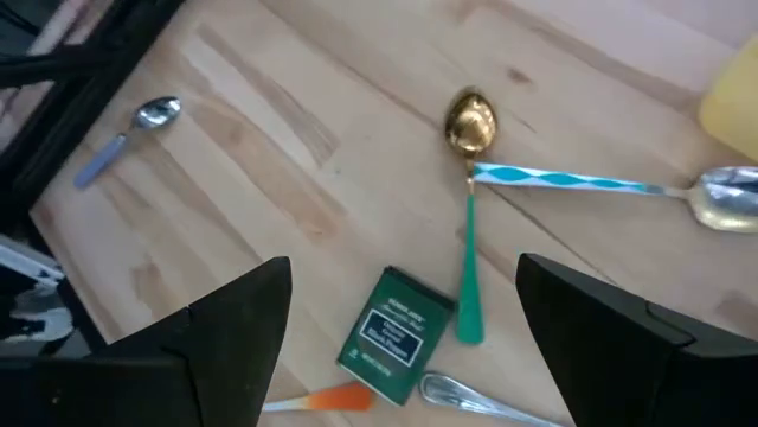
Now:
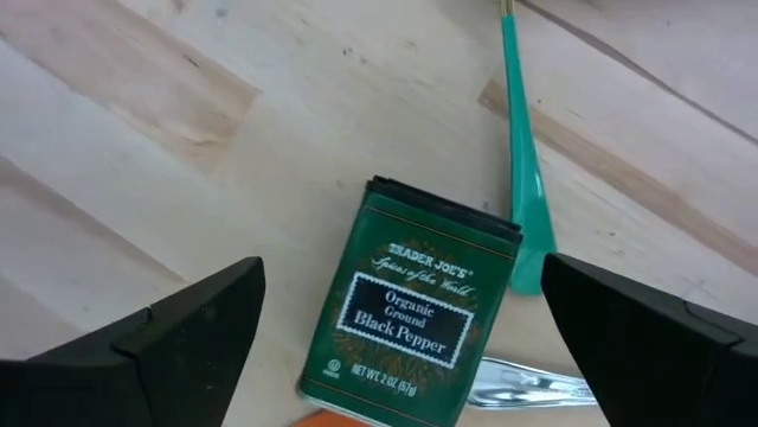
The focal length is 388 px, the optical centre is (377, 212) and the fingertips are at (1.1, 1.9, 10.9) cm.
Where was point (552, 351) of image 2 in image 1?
[477, 379]
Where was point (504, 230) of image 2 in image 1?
[444, 301]
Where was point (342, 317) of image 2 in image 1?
[362, 329]
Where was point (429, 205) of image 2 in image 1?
[410, 283]
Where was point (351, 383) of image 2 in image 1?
[361, 363]
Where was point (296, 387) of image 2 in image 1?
[336, 359]
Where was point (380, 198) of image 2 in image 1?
[388, 276]
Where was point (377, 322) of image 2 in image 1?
[377, 335]
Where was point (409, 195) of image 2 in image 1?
[401, 277]
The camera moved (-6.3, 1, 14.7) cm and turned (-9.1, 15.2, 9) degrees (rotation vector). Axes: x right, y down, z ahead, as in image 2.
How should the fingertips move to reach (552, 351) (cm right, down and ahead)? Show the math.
In image 1: (477, 379)
Lens distortion: small
With the camera's turn undone = (477, 379) rotated by (9.1, -15.2, -9) degrees = (388, 297)
Disparity in x = 388 − 552 = -164 px
Pixels from centre = 388 − 377 = 11 px
Depth = (focal length × move right − pixels from centre × move ahead) ÷ disparity = (388 × (-6.3) − 11 × 14.7) ÷ (-164) = (-2444.4 − 161.7) ÷ (-164) = -2606.1 ÷ (-164) = 15.9 cm
Right of the camera ≈ 7.3 cm
Down from the camera ≈ 5.8 cm
Offset = (right, down, depth) − fingertips = (7.3, 5.8, 15.9) − (1.1, 1.9, 10.9) = (6.2, 3.9, 5.0) cm
Would closing now pinch that exact spot? no
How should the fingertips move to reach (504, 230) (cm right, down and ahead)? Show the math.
In image 1: (444, 301)
Lens distortion: small
With the camera's turn undone = (444, 301) rotated by (9.1, -15.2, -9) degrees = (348, 234)
Disparity in x = 348 − 504 = -156 px
Pixels from centre = 348 − 377 = -29 px
Depth = (focal length × move right − pixels from centre × move ahead) ÷ disparity = (388 × (-6.3) − (-29) × 14.7) ÷ (-156) = (-2444.4 − (-426.3)) ÷ (-156) = -2018.1 ÷ (-156) = 12.9 cm
Right of the camera = (x − centre x) × depth ÷ focal length = (504 − 377) × 12.9 ÷ 388 = 4.2 cm
Down from the camera = (y − centre y) × depth ÷ focal length = (230 − 212) × 12.9 ÷ 388 = 0.6 cm
Offset = (right, down, depth) − fingertips = (4.2, 0.6, 12.9) − (1.1, 1.9, 10.9) = (3.1, -1.3, 2.0) cm
Would closing now pinch that exact spot? no
